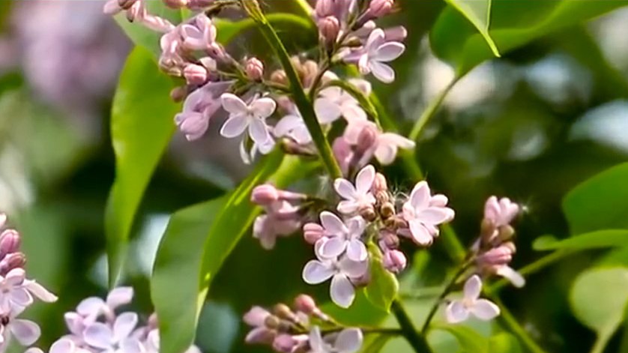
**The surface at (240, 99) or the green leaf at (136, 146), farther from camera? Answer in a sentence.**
Out of the surface at (240, 99) and the green leaf at (136, 146), the one further from the camera is the green leaf at (136, 146).

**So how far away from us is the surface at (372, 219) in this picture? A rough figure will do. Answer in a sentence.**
The camera sees the surface at (372, 219) at a depth of 423 mm.

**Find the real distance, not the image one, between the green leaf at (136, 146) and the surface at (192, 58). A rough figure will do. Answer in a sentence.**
Measured point to point, the green leaf at (136, 146) and the surface at (192, 58) are 69 mm apart.

